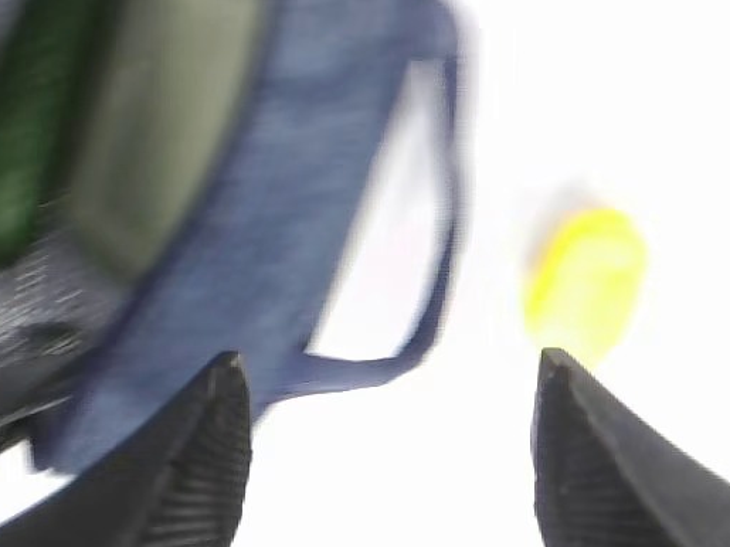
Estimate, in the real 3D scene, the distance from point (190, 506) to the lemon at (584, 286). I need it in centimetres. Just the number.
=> 24.8
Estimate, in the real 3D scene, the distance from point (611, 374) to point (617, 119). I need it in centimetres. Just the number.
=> 11.1
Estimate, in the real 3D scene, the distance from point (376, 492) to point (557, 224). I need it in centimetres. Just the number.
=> 18.3
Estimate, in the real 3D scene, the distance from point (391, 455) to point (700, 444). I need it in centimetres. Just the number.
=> 16.3
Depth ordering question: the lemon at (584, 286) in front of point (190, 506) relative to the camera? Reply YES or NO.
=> NO
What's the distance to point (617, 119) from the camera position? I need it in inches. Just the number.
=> 11.6
